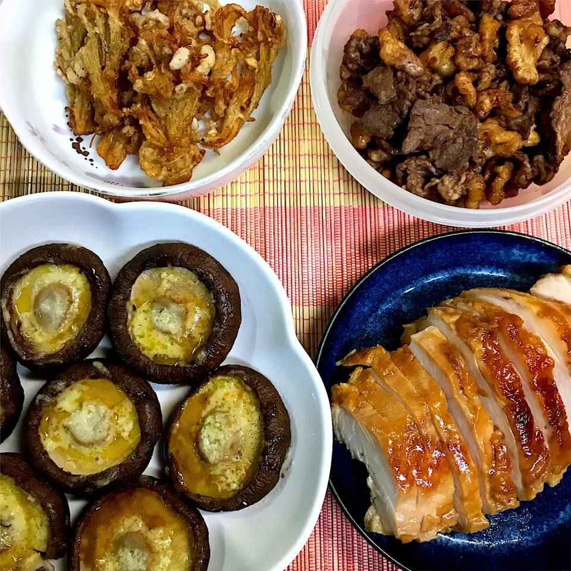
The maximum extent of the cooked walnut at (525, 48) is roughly 0.03 m.
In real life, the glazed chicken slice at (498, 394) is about 0.08 m long.
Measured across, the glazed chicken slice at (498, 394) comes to 0.02 m.
